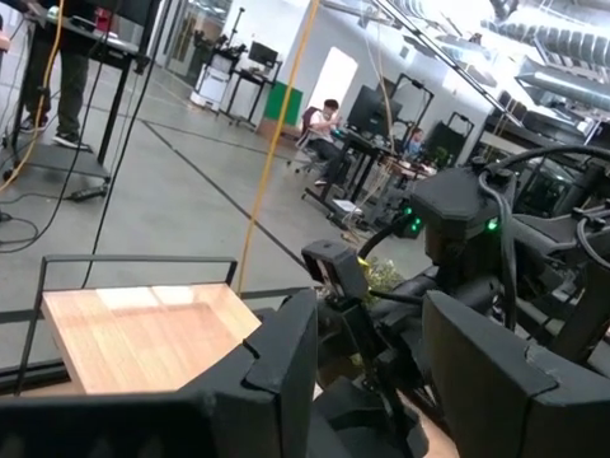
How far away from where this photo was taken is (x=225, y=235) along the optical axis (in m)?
2.910

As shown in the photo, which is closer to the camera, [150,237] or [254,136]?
[150,237]

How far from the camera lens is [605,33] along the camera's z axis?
337.4cm

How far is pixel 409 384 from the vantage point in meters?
0.288

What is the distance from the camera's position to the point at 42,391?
45.1 cm

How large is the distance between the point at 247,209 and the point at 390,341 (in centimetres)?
326.6

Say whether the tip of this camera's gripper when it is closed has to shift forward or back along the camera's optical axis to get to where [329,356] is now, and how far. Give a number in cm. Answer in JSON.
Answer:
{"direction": "forward", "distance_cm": 16.6}

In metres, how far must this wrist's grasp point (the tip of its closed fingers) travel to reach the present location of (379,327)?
0.189

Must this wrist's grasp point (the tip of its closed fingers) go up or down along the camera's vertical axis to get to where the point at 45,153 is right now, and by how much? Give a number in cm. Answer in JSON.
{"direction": "up", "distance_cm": 49.5}

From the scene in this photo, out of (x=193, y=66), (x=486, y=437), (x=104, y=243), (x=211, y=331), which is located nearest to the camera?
(x=486, y=437)

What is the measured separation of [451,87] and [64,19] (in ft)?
12.306

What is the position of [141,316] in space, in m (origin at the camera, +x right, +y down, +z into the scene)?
(-0.150, 0.080, 0.388)

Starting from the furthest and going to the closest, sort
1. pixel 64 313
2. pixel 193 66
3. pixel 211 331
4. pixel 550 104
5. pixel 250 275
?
pixel 193 66, pixel 550 104, pixel 250 275, pixel 211 331, pixel 64 313

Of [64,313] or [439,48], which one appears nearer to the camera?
[64,313]

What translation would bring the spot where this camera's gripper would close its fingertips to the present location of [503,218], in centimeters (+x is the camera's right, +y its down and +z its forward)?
(11.9, -2.8, 16.5)

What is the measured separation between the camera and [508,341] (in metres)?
0.072

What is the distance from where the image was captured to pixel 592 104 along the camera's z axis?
3.981 metres

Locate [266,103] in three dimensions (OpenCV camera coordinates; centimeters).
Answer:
(-45.1, -148.1, 492.9)

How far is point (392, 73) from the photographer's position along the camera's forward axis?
464.1 centimetres

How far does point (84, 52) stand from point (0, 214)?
3.335ft

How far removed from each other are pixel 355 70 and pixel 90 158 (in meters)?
2.983

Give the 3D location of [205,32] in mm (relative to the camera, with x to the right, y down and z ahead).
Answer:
(-1127, -2233, 4769)

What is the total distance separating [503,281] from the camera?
1.001ft

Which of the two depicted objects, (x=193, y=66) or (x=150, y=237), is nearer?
(x=150, y=237)

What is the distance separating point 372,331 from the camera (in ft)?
0.932

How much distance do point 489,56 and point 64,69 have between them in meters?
4.069

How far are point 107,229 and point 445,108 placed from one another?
3743 millimetres
